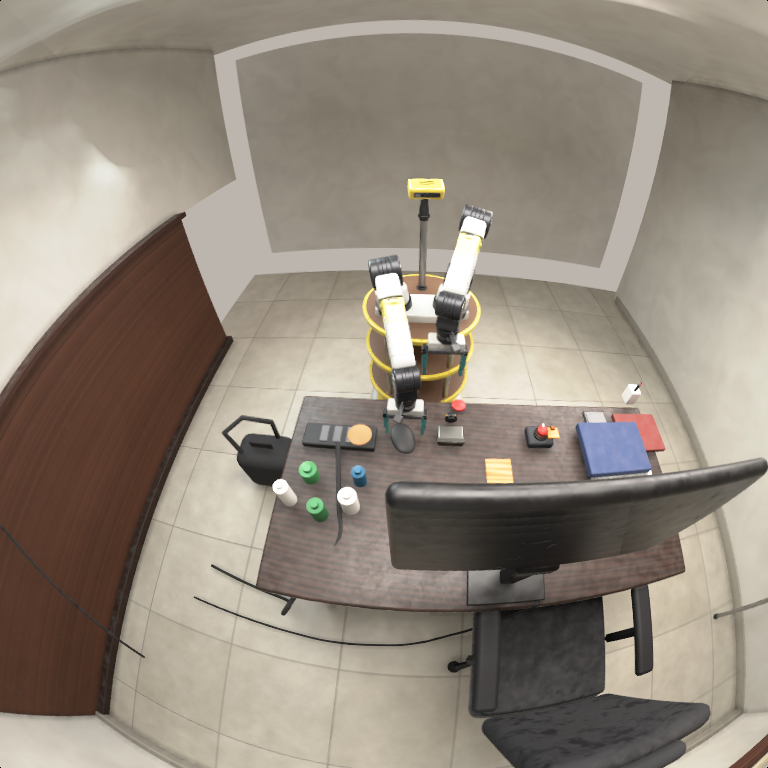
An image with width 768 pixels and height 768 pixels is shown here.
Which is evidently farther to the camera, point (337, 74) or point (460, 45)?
point (337, 74)

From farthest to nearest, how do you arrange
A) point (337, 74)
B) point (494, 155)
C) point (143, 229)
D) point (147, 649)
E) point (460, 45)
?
point (494, 155)
point (337, 74)
point (460, 45)
point (143, 229)
point (147, 649)

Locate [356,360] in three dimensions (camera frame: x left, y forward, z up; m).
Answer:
(0.219, 2.591, 0.187)

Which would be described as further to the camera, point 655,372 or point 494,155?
point 494,155

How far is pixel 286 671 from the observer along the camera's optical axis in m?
1.15

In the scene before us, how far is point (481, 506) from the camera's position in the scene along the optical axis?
1.076ft

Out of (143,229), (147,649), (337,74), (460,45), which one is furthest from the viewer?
(337,74)

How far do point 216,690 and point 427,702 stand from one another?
3.634 feet

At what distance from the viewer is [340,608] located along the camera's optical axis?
1.40 metres

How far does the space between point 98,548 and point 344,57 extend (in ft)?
15.11

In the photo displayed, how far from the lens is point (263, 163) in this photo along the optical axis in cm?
312.0

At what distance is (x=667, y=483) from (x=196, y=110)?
10.991 ft

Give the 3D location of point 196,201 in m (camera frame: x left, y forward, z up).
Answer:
(1.534, 2.075, 1.493)

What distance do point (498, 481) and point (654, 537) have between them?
24.32 inches

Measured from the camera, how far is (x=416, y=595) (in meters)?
0.84

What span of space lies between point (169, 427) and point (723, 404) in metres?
4.17

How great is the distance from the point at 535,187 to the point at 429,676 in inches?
177.19

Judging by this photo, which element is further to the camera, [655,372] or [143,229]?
[655,372]

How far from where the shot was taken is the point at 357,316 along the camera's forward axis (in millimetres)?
2978

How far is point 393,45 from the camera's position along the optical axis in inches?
79.85

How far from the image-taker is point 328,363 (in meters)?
2.58

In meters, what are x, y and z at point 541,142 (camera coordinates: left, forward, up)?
(-1.757, 2.646, 2.695)

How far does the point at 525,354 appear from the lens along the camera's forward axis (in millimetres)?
2574
